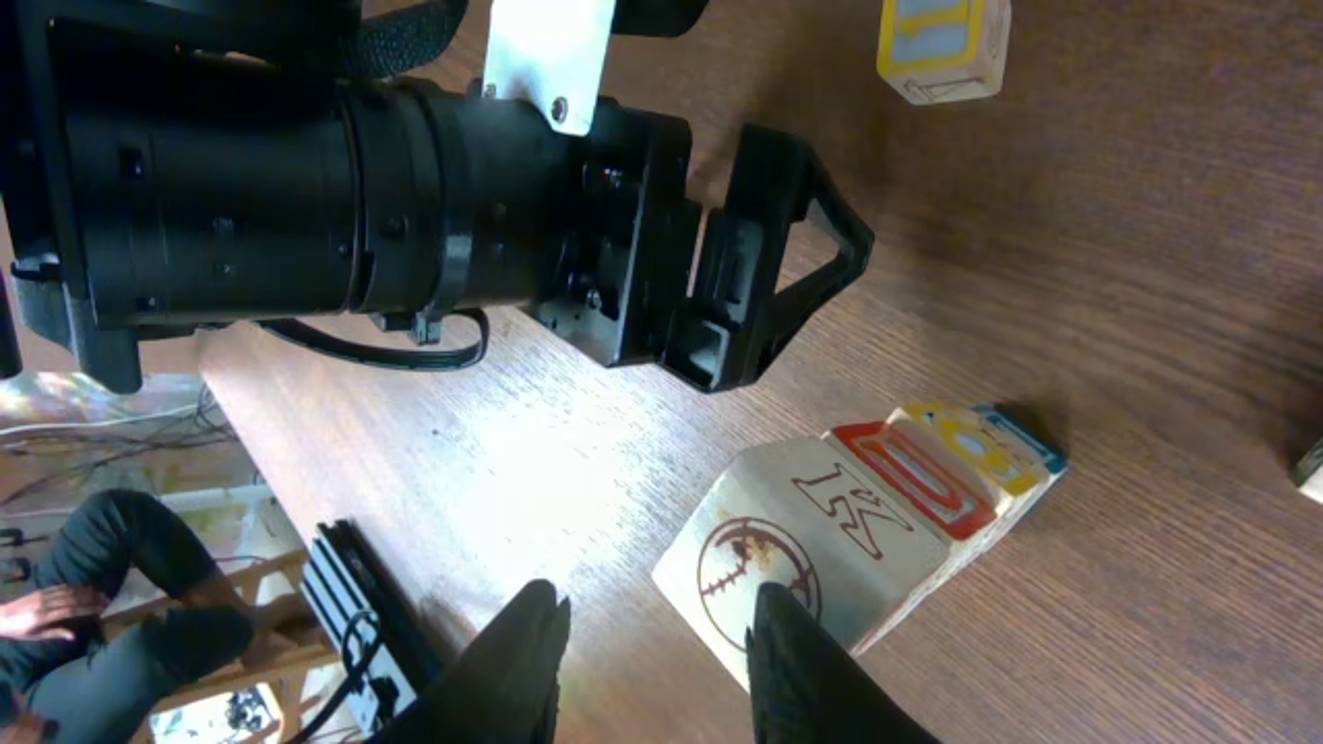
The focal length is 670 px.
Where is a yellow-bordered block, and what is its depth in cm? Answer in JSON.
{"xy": [943, 40], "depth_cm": 19.8}
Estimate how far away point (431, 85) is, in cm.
16.7
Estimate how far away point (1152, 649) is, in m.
0.191
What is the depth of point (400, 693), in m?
0.395
